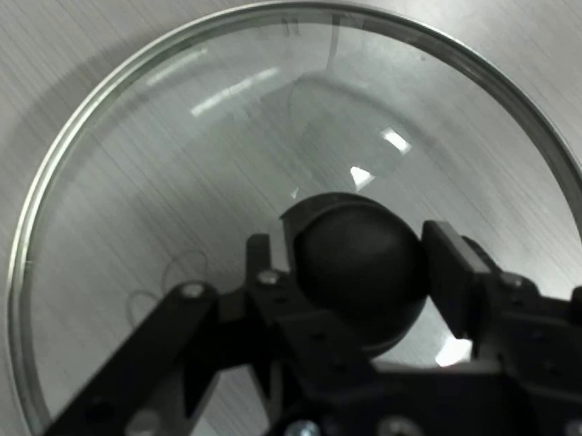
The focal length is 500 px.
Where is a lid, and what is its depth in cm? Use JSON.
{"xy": [298, 99], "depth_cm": 23.3}
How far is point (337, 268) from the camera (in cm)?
14.6
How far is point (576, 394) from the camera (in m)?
0.082
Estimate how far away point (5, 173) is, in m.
0.231
